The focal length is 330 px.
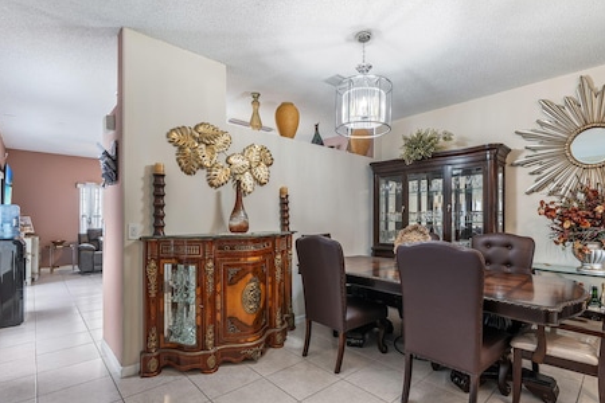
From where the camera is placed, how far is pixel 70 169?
7.61m

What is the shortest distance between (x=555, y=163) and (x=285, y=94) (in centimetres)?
293

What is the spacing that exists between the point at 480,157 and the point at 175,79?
3.01 meters

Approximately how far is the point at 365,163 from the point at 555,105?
7.08ft

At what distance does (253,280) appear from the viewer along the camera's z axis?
2.71 meters

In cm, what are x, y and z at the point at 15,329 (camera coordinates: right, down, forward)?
(-308, 141, 356)

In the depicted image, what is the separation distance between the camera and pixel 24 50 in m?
2.99

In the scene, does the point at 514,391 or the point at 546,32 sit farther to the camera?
the point at 546,32

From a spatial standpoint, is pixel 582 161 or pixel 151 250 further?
pixel 582 161

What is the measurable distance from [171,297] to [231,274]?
48cm

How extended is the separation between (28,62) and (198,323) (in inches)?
112

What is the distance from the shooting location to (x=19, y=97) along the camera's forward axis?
4.12 meters

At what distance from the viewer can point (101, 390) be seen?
7.29ft

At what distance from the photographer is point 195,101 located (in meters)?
2.92

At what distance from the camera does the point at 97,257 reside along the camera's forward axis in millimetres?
6770

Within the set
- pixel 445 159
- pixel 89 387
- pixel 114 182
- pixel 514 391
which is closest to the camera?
pixel 514 391

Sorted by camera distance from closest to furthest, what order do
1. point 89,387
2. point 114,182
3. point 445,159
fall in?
point 89,387 < point 114,182 < point 445,159

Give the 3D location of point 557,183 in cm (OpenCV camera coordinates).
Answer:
(256, -17, 317)

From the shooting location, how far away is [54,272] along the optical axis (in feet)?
23.6

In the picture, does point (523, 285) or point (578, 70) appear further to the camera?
point (578, 70)

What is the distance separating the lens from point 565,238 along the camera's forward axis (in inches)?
107

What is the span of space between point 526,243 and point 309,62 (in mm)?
2454

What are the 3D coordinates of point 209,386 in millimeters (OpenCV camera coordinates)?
(-656, 1318, 2239)
